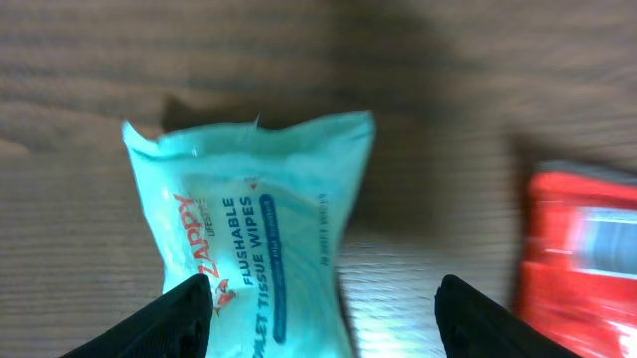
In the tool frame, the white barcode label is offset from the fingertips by 9 centimeters right, 1 centimeter up and 1 centimeter forward.
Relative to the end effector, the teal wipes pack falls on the left.
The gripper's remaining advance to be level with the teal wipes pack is 3 centimeters.
